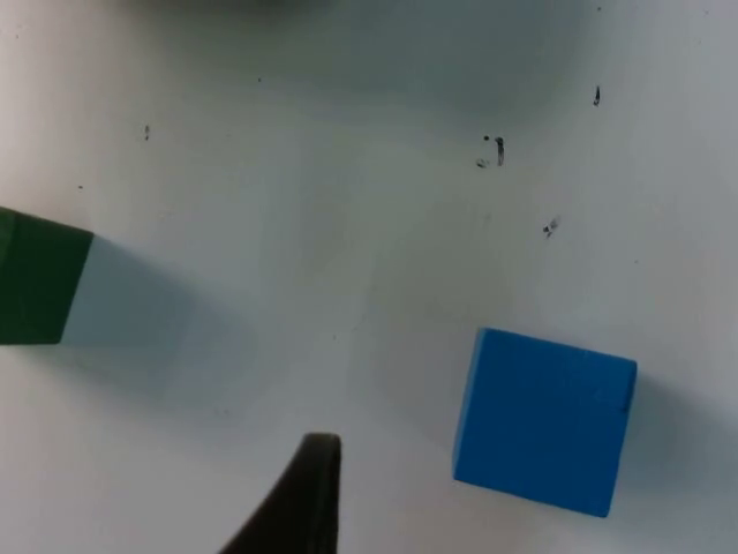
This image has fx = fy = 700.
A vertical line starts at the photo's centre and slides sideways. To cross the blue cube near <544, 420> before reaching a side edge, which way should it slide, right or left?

Right

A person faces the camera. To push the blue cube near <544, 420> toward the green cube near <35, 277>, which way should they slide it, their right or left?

Right

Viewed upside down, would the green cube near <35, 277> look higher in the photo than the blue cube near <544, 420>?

No

